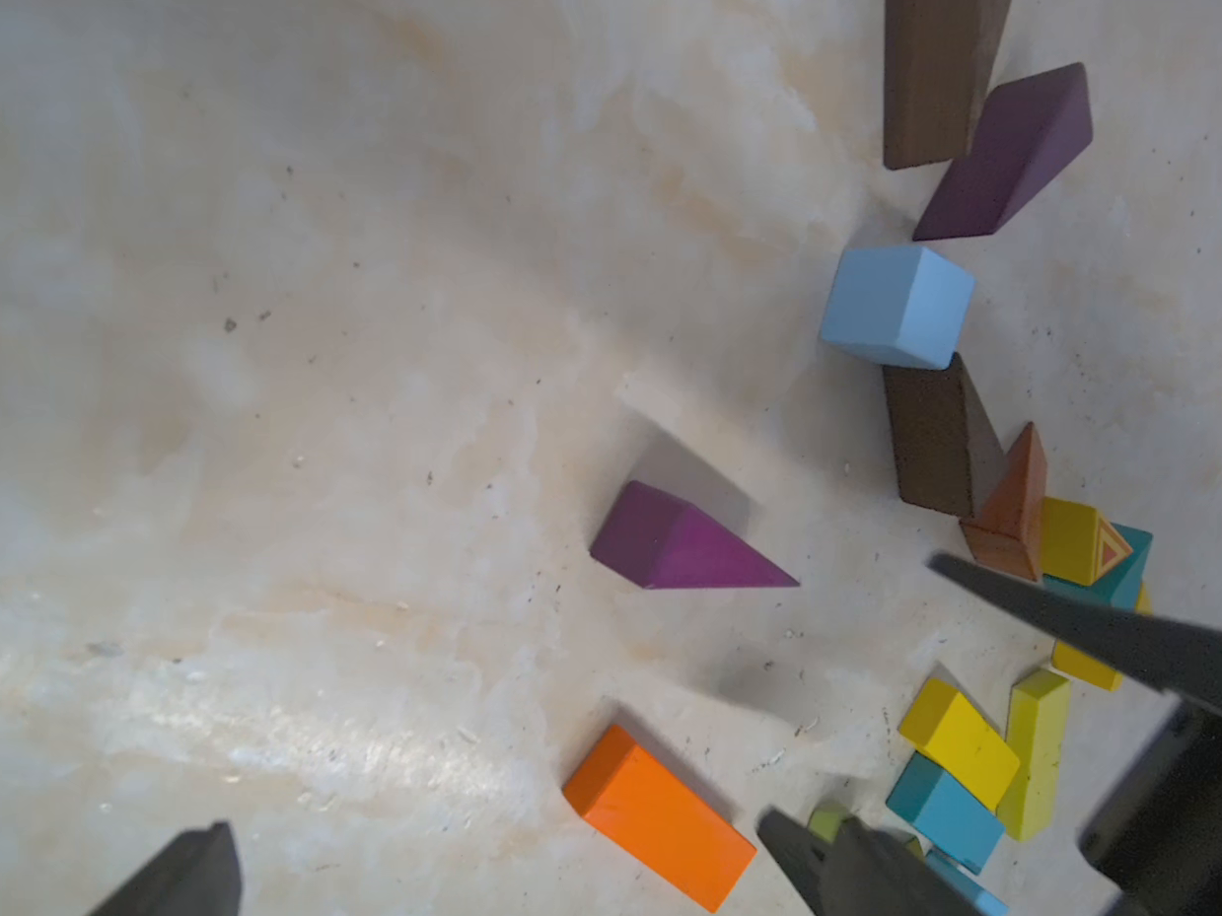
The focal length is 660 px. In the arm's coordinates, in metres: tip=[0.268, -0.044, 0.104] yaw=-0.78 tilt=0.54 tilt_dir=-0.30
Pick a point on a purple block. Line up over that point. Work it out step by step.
Purple block: pixel (665, 545)
Spot straight below the gripper: (350, 603)
Offset right in the picture ≈ 0.083 m
Offset up in the picture ≈ 0.010 m
Picture right, in the arm's axes = (cos(yaw), sin(yaw)) = (cos(-0.78), sin(-0.78)) = (0.711, -0.703)
Picture up, in the arm's axes = (-sin(yaw), cos(yaw)) = (0.703, 0.711)
Move = offset right * picture right + offset up * picture up = 0.083 * (0.711, -0.703) + 0.010 * (0.703, 0.711) = (0.066, -0.051) m
Goal = tip + move = (0.268, -0.044) + (0.066, -0.051) = (0.334, -0.095) m
Distance to move = sqrt(0.066^2 + (-0.051)^2) = 0.083 m
Already lined up (within 0.02 m)? 0.083 >= 0.02, so no
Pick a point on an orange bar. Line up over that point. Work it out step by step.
Orange bar: pixel (632, 800)
Spot straight below the gripper: (350, 603)
Offset right in the picture ≈ 0.085 m
Offset up in the picture ≈ -0.076 m
Picture right, in the arm's axes = (cos(yaw), sin(yaw)) = (cos(-0.78), sin(-0.78)) = (0.711, -0.703)
Picture up, in the arm's axes = (-sin(yaw), cos(yaw)) = (0.703, 0.711)
Move = offset right * picture right + offset up * picture up = 0.085 * (0.711, -0.703) + (-0.076) * (0.703, 0.711) = (0.007, -0.114) m
Goal = tip + move = (0.268, -0.044) + (0.007, -0.114) = (0.275, -0.158) m
Distance to move = sqrt(0.007^2 + (-0.114)^2) = 0.114 m
Already lined up (within 0.02 m)? 0.114 >= 0.02, so no
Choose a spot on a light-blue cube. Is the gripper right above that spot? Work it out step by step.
Light-blue cube: pixel (901, 290)
Spot straight below the gripper: (350, 603)
Offset right in the picture ≈ 0.171 m
Offset up in the picture ≈ 0.076 m
Picture right, in the arm's axes = (cos(yaw), sin(yaw)) = (cos(-0.78), sin(-0.78)) = (0.711, -0.703)
Picture up, in the arm's axes = (-sin(yaw), cos(yaw)) = (0.703, 0.711)
Move = offset right * picture right + offset up * picture up = 0.171 * (0.711, -0.703) + 0.076 * (0.703, 0.711) = (0.175, -0.066) m
Goal = tip + move = (0.268, -0.044) + (0.175, -0.066) = (0.443, -0.110) m
Distance to move = sqrt(0.175^2 + (-0.066)^2) = 0.187 m
Lined up (within 0.02 m)? 0.187 >= 0.02, so no
